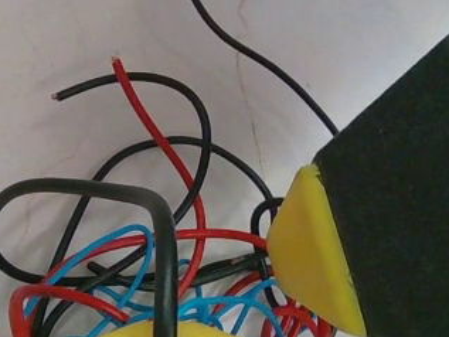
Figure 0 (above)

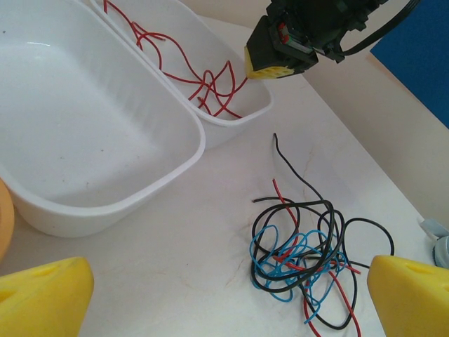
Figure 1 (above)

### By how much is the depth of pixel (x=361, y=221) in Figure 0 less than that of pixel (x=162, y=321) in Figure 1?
0.099m.

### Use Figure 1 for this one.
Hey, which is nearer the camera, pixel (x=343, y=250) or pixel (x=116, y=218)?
Pixel (x=116, y=218).

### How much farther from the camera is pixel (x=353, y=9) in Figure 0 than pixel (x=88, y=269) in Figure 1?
0.230m.

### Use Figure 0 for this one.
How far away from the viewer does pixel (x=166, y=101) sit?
0.228m.

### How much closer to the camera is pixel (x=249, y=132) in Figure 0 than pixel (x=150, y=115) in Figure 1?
0.043m.

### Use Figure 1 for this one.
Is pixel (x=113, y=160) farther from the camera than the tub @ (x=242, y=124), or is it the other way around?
The tub @ (x=242, y=124).

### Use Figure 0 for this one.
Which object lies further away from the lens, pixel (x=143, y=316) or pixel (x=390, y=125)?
Pixel (x=143, y=316).

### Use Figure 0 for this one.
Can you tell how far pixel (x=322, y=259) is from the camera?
0.113m.

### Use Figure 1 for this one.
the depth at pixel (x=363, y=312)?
0.314m.

